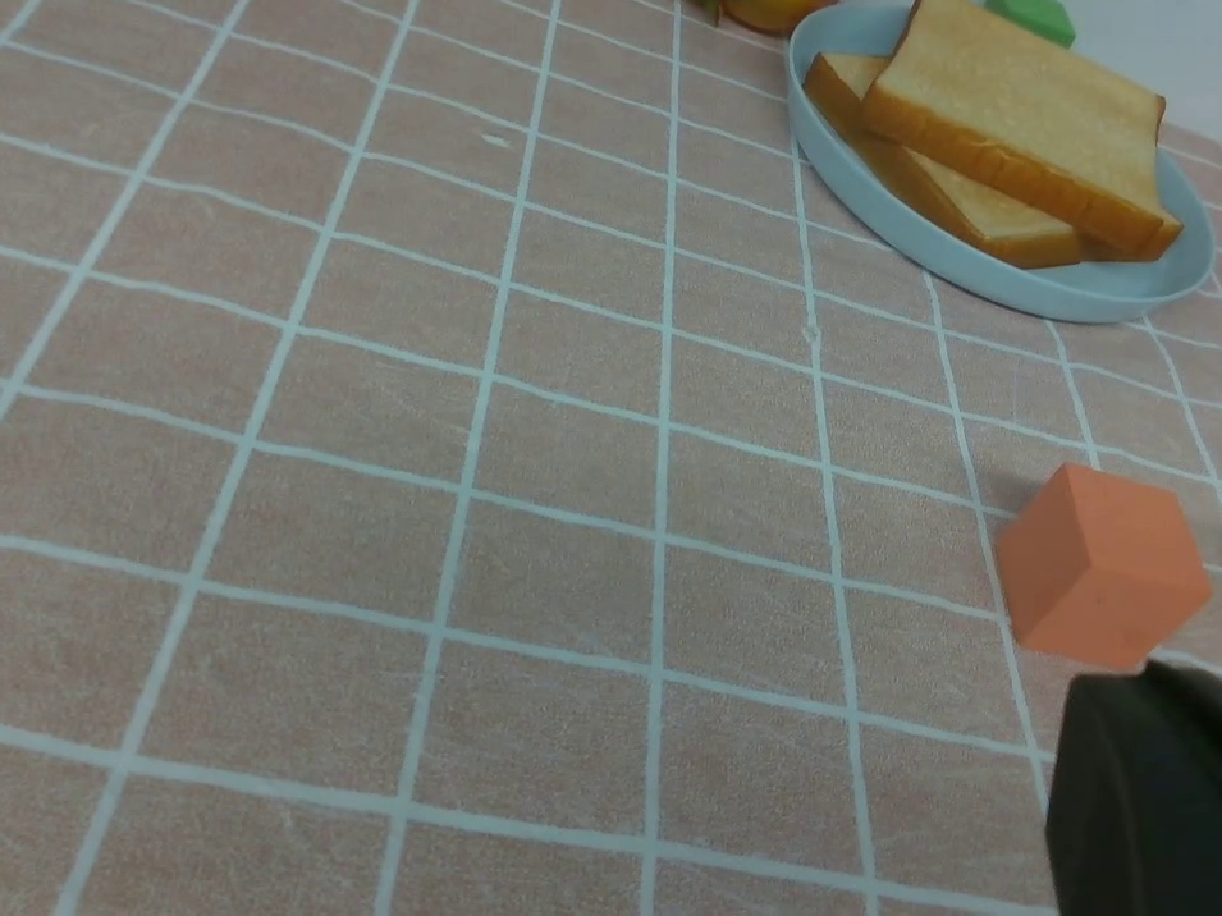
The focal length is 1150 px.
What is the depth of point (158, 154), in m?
0.291
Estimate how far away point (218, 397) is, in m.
0.248
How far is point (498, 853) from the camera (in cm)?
20.6
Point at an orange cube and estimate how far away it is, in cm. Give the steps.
Position in the image: (1094, 563)
Opposite edges: (997, 542), (1208, 598)
Size in the image = √((1208 − 997)² + (598 − 542)²) = 218 px
Physical size ≈ 5.6 cm
Distance = focal length × physical size ÷ size in the image = 1150 × 5.6 ÷ 218 = 29.5 cm
